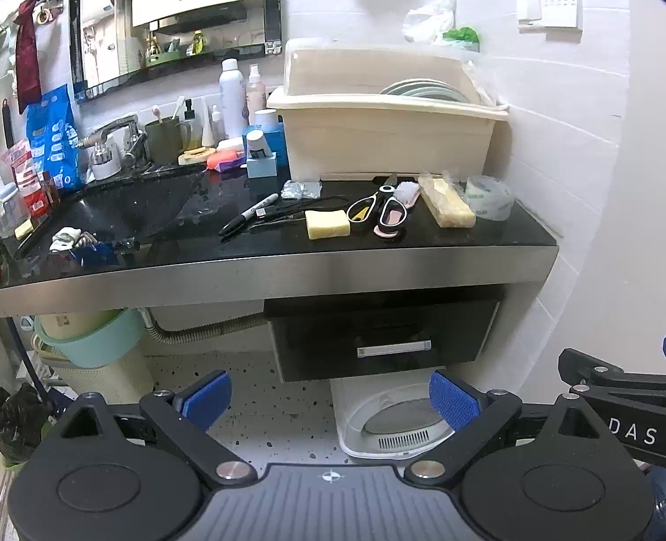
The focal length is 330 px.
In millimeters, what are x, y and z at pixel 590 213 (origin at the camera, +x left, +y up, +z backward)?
(-355, 87, -349)

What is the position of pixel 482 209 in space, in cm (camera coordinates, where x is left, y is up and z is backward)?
(-22.8, 9.6, -46.3)

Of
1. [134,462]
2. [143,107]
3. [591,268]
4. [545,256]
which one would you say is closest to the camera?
[134,462]

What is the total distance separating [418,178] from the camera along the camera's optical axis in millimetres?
575

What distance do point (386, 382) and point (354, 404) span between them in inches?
3.86

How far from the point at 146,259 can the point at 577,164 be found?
0.619m

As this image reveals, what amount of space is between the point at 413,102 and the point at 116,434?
534 mm

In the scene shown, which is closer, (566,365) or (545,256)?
(566,365)

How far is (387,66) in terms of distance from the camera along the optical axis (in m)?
0.530

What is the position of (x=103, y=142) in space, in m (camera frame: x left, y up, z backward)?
(0.464, 0.271, -0.515)

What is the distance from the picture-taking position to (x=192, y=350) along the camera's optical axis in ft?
3.882

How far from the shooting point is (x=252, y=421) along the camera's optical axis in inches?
38.40

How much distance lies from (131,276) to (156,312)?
0.437 m

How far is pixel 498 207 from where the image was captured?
1.489 ft

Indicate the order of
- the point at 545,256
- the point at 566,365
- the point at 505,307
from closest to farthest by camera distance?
the point at 566,365 < the point at 545,256 < the point at 505,307

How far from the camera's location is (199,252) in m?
0.401

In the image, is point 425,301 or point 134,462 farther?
point 425,301

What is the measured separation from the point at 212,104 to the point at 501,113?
0.638m

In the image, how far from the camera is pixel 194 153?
27.95 inches

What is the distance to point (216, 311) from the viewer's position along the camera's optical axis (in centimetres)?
87.8

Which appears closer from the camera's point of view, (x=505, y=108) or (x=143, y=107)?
(x=505, y=108)

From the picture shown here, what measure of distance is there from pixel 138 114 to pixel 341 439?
39.22 inches

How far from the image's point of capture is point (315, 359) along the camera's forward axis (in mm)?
615
